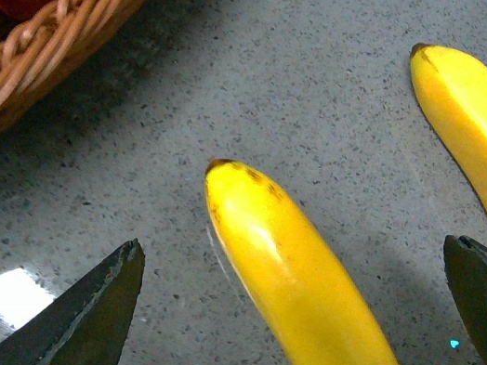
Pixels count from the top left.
Prompt: Report the vector from the camera to the banana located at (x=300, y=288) as three numbers in mm, with axes x right, y forward, z up.
Response: (18, 137, -45)

